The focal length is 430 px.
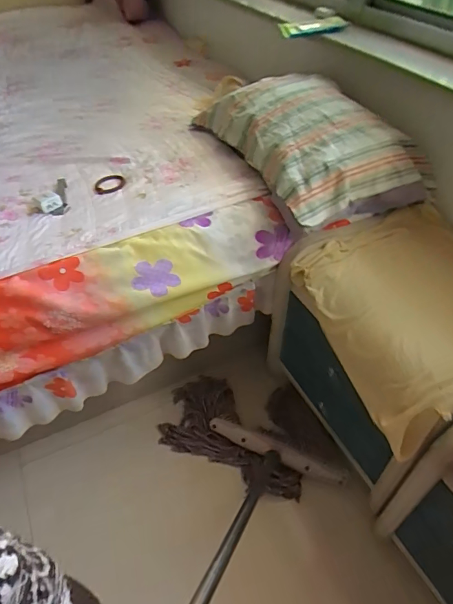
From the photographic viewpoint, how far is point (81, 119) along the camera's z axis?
56.38 inches

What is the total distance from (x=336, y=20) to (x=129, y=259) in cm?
87.6

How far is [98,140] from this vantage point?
1.18 m

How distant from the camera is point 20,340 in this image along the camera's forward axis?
0.80 m

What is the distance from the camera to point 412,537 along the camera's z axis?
0.85 meters

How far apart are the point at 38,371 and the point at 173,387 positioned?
17.42 inches

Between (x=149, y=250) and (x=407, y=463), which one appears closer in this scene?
(x=407, y=463)

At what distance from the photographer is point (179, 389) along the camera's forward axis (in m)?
1.20

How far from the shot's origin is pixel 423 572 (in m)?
0.83

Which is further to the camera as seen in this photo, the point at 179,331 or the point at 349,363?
the point at 179,331

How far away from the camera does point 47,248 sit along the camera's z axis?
2.852 ft

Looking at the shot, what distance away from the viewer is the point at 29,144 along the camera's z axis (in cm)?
123.2

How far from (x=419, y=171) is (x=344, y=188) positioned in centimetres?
21.8

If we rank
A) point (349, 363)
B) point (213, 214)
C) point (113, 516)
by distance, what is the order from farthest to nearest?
point (113, 516) > point (213, 214) > point (349, 363)

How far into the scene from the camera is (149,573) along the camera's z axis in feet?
3.15

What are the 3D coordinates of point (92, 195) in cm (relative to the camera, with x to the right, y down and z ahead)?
(-31.8, -25.3, 102.2)

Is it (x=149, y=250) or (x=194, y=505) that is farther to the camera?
(x=194, y=505)

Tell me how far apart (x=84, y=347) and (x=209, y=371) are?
47.7cm

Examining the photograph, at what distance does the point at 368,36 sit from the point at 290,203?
0.68m

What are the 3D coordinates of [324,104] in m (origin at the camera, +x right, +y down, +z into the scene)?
(0.222, -0.447, 0.975)

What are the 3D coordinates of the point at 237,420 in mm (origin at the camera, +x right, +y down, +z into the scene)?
(28, 314, 1138)

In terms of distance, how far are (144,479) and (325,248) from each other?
2.347 ft

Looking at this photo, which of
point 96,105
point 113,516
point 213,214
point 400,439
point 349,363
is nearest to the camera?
point 400,439
